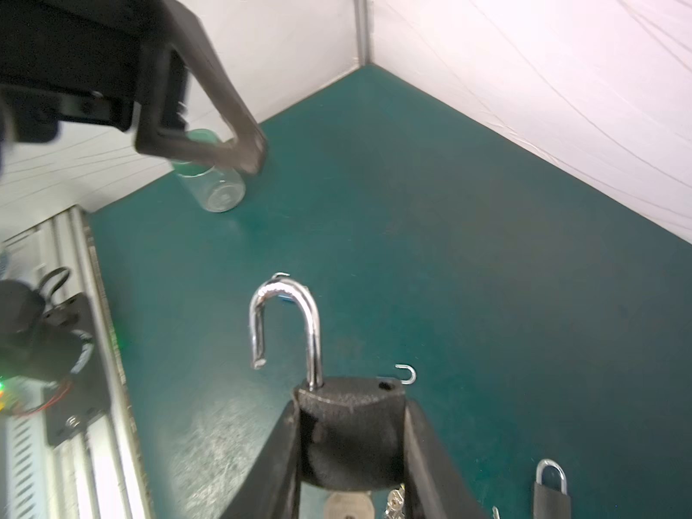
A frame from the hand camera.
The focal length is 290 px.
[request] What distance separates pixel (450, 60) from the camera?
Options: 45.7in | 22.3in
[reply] 22.3in
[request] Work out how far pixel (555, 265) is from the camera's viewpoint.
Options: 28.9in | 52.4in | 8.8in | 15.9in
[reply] 15.9in
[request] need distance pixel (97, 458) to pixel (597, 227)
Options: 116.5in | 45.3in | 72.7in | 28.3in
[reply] 28.3in
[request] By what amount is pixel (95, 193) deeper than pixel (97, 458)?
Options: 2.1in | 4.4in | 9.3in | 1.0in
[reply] 9.3in
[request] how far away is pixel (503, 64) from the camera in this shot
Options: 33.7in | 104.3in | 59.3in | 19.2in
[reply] 19.2in
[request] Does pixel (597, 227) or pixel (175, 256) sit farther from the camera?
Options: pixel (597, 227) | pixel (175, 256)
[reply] pixel (175, 256)
